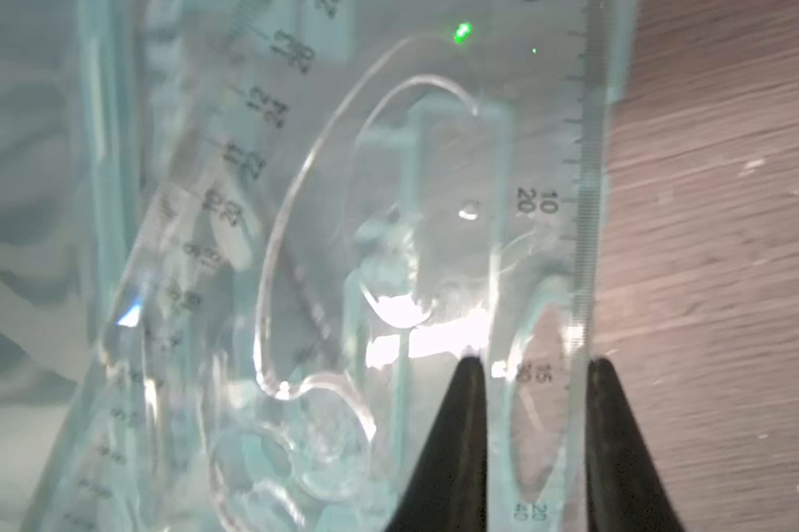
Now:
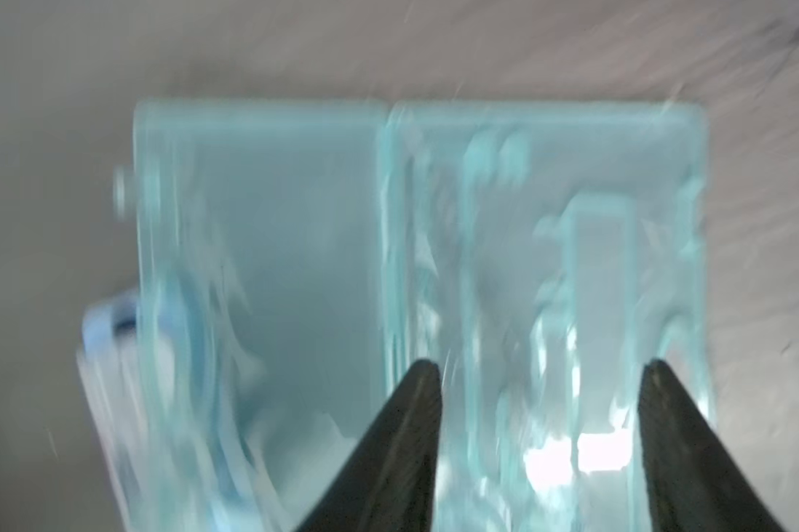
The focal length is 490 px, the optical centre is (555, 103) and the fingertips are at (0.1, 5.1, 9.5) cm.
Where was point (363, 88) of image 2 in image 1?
out of view
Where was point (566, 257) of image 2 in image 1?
[406, 180]
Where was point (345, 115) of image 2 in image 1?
out of view
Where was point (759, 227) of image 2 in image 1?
[682, 159]
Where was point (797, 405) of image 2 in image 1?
[690, 377]
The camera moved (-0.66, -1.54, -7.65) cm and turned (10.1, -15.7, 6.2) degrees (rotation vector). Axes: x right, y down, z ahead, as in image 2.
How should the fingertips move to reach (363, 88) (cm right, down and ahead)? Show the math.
In image 1: out of view, so can't triangulate
Depth by eye ≈ 26.7 cm
Right of the camera = (x - centre x) · depth / focal length = (363 - 555) · 26.7 / 490 = -10.5 cm
Down from the camera = (y - centre y) · depth / focal length = (88 - 103) · 26.7 / 490 = -0.8 cm
Offset = (right, down, depth) - fingertips = (-10.5, -0.8, 26.7) - (0.1, 5.1, 9.5) = (-10.6, -5.9, 17.2) cm
Between the fingers? no
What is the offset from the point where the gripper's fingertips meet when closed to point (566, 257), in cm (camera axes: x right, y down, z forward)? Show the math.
In image 1: (406, 180)
Lens distortion: small, but non-square pixels can throw off triangulation
Depth by eye ≈ 23.1 cm
Right of the camera ≈ 0.5 cm
Down from the camera ≈ 6.8 cm
Offset = (right, down, depth) - fingertips = (0.5, 6.8, 23.1) - (0.1, 5.1, 9.5) = (0.4, 1.7, 13.6) cm
Between the fingers? no
